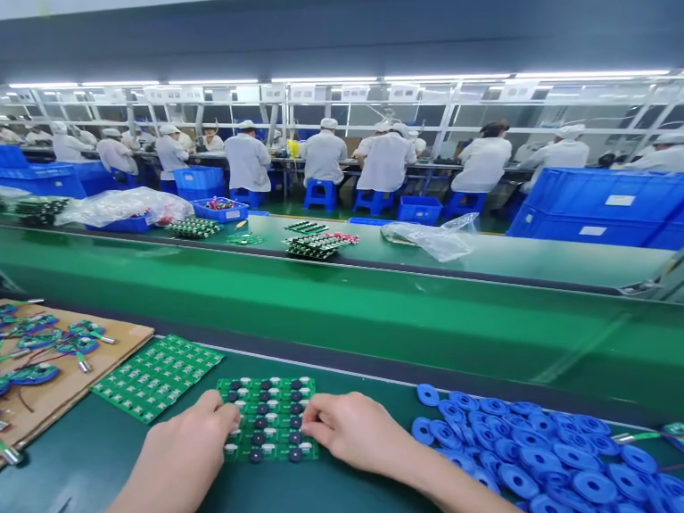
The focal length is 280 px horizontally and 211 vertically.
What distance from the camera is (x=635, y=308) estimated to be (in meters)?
0.670

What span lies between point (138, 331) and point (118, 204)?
1.966 feet

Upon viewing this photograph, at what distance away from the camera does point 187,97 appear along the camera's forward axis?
3367 mm

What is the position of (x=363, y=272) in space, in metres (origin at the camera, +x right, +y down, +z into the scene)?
(0.057, 0.060, 0.796)

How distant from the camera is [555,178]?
6.013ft

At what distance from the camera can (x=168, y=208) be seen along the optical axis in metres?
0.872

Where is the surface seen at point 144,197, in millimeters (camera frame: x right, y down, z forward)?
(-581, -230, 762)

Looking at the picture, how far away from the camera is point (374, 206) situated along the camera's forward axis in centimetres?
353.5

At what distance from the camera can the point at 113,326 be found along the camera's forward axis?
1.207ft

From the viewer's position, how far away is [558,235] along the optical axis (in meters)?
1.937

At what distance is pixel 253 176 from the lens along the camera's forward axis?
331.3 cm

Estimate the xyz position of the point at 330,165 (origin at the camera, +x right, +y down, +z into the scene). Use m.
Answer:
(-0.154, -1.340, 3.188)

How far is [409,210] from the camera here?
3.064 metres
